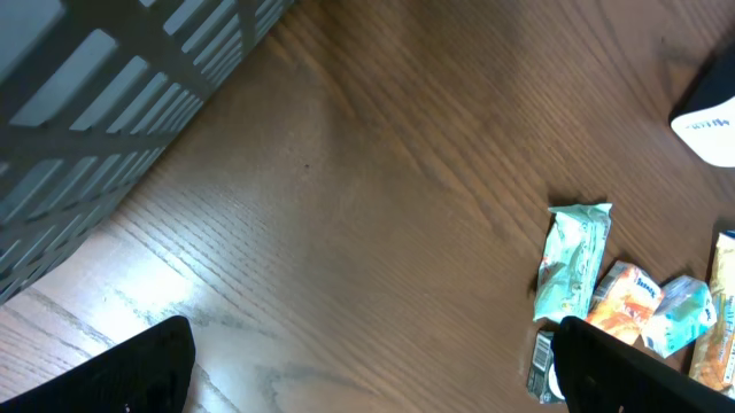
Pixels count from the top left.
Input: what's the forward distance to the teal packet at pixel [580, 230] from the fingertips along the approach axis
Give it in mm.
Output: 217
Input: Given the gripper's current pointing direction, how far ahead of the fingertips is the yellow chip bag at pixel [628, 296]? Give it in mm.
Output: 209
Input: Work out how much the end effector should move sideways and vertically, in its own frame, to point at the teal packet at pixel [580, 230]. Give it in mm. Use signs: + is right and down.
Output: [187, 91]
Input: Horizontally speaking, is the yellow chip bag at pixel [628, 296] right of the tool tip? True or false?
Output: true
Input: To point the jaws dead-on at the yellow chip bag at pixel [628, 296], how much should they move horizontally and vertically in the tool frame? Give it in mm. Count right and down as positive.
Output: [247, 159]
